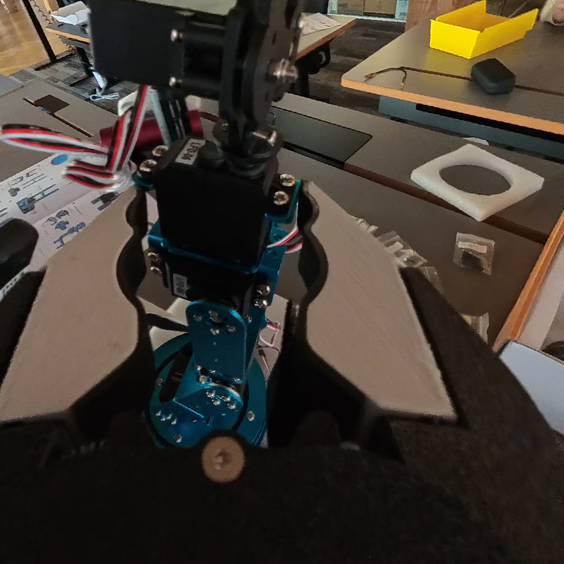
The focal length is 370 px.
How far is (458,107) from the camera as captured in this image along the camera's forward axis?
1201 millimetres

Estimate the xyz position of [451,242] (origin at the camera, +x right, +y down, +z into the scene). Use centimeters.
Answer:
(21.2, -5.8, 51.4)

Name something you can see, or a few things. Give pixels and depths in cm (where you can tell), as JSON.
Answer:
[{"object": "yellow bin", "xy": [474, 29]}, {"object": "printed sheet", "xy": [15, 201], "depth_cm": 61.4}, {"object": "foam ring", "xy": [479, 182]}]

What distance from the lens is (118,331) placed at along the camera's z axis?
73 millimetres

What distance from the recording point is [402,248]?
1.671ft

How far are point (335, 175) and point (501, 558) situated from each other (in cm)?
59.8

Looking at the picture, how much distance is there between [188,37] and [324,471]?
0.302 feet

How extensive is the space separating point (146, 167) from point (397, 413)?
102mm

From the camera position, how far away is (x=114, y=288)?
0.081 meters

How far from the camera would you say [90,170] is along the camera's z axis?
0.522 feet

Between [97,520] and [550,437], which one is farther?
[550,437]

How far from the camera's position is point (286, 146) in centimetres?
68.2

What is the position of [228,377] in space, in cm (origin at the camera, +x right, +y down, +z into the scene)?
(-2.9, 4.5, 19.4)

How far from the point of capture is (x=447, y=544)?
0.173 ft

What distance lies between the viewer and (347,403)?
0.072m

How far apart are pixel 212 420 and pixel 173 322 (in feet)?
0.314
